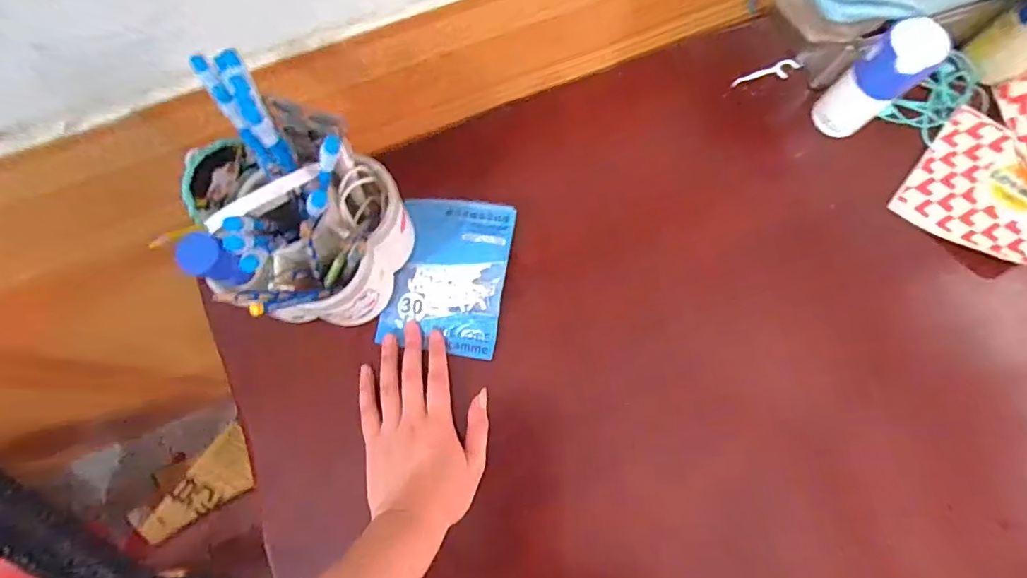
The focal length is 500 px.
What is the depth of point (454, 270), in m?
0.465
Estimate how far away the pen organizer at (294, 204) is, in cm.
38.3
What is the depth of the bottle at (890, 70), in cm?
45.6
